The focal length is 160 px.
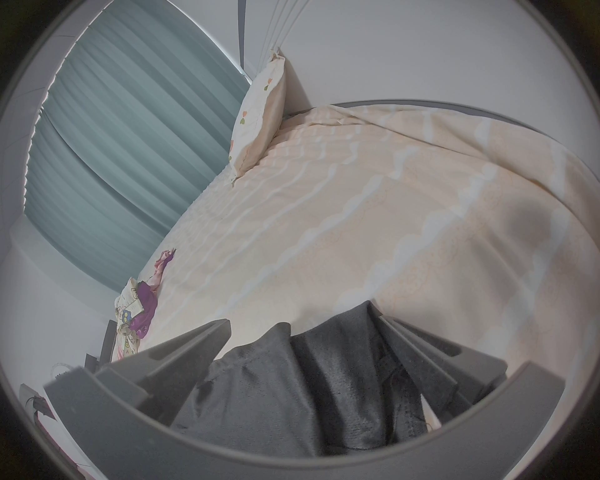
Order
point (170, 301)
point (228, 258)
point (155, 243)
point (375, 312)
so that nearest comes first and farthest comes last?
point (375, 312) < point (228, 258) < point (170, 301) < point (155, 243)

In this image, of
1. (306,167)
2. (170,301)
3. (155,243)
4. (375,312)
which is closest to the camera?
(375,312)

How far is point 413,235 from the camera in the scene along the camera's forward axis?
0.338ft

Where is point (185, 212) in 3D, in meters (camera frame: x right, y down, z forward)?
(-0.865, -0.207, 1.064)

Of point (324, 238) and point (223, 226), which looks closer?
point (324, 238)

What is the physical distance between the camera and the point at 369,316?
88mm

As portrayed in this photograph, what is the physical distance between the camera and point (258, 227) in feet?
0.780

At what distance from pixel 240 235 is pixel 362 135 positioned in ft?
0.855

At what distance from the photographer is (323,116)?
372 millimetres

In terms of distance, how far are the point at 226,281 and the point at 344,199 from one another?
0.185 m

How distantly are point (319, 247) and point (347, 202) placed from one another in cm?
5.8

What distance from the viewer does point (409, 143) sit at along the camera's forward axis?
16.1 cm

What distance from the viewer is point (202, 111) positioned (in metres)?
0.979

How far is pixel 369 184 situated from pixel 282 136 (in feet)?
1.530

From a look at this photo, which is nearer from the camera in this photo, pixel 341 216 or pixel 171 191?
pixel 341 216

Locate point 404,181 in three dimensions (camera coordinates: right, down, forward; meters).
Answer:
(0.101, -0.056, 0.133)

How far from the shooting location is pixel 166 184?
3.918 feet

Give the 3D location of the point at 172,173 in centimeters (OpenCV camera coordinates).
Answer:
(-115.1, -60.3, 116.6)

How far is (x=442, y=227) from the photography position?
0.300ft

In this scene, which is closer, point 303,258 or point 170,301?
point 303,258

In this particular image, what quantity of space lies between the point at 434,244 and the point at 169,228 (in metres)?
1.988

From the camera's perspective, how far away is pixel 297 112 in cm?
56.8

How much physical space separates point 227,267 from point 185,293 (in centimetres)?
14.8
